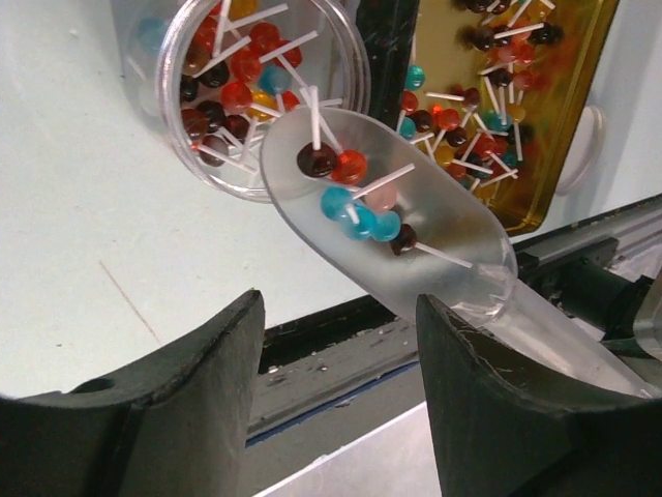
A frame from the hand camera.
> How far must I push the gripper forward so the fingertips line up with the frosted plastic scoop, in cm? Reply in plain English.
Roughly 4.8 cm ahead of the tips.
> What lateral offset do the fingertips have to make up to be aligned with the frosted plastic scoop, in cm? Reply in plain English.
About 5.0 cm right.
